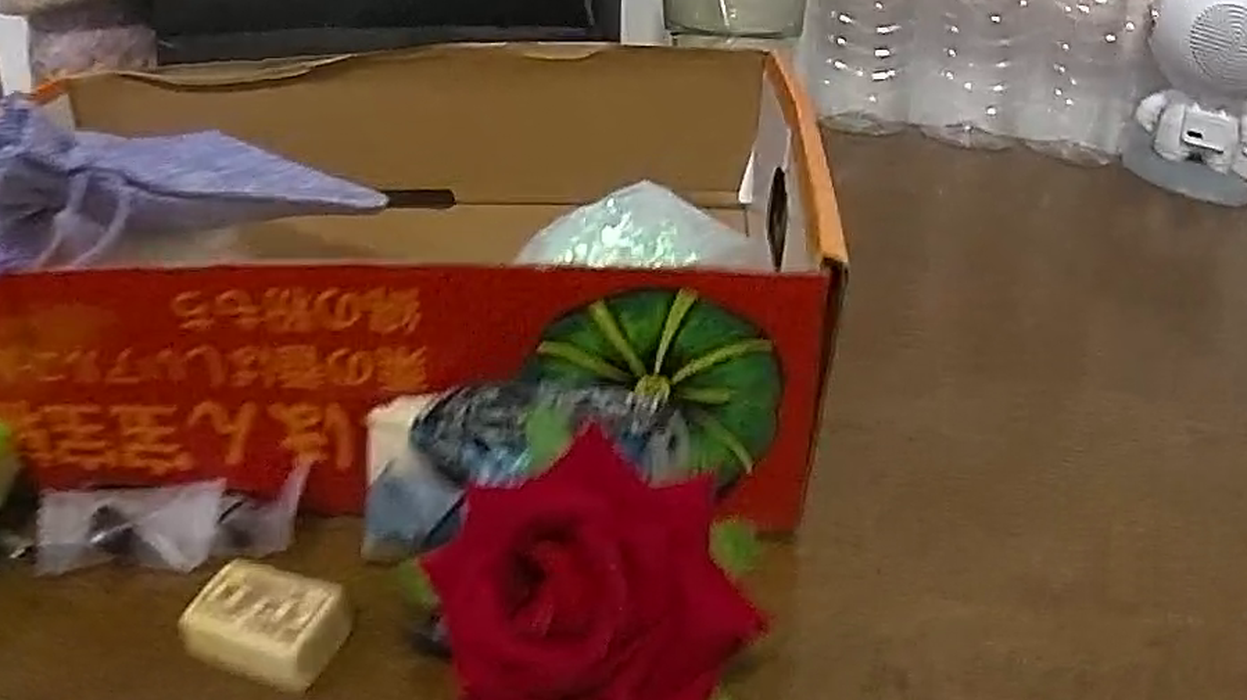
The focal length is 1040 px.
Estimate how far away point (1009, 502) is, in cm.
26.6
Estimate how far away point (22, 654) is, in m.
0.200
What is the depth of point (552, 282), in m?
0.209
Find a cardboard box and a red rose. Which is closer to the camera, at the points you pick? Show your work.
Cardboard box: pixel (239, 366), depth ≈ 22.3 cm
Red rose: pixel (592, 610), depth ≈ 17.1 cm
Compare the depths: 17.1 < 22.3
Answer: red rose
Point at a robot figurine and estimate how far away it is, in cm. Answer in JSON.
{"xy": [1217, 40], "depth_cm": 47.1}
